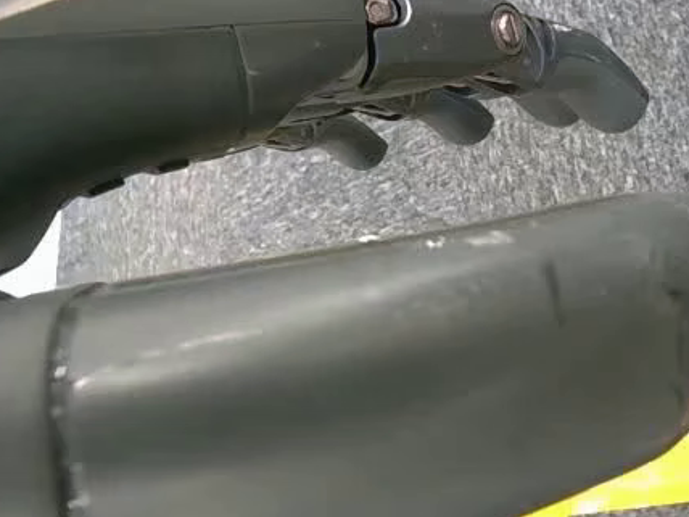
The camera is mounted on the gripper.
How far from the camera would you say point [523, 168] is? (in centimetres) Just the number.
72.4
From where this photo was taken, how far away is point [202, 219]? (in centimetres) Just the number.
111.5
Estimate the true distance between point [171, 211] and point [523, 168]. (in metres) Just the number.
0.654
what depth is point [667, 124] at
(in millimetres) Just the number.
620
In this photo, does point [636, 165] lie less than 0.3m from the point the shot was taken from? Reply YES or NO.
NO
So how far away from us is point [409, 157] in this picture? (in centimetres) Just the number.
84.5
